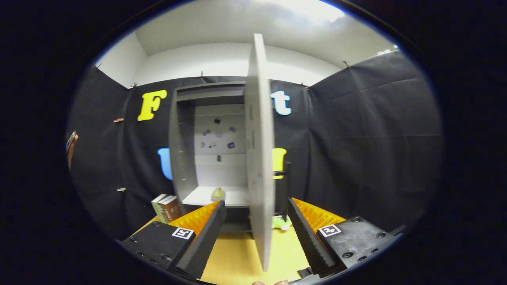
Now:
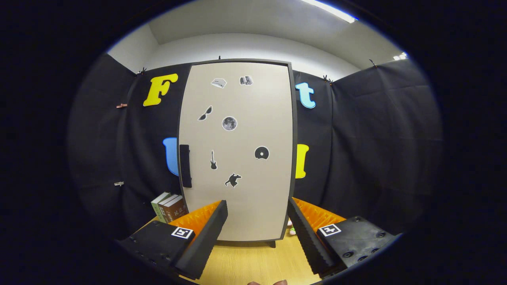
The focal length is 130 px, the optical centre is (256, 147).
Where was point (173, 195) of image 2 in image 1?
[169, 196]
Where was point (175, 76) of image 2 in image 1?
[164, 92]
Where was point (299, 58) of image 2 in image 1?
[279, 65]
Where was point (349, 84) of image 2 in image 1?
[324, 87]
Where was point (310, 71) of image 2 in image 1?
[287, 78]
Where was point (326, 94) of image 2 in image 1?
[303, 99]
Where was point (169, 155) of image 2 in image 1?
[164, 163]
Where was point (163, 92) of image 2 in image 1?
[154, 108]
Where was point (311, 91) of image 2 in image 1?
[287, 98]
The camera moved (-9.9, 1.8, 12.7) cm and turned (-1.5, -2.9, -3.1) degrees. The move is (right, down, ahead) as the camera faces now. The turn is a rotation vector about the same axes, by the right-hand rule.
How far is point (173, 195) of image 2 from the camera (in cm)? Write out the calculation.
Same point in image 1: (169, 196)
Lens distortion: too large to triangulate
Depth ≈ 51.9 cm
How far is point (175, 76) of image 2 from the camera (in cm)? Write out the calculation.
Same point in image 1: (164, 92)
Lens distortion: too large to triangulate
Depth ≈ 69.1 cm
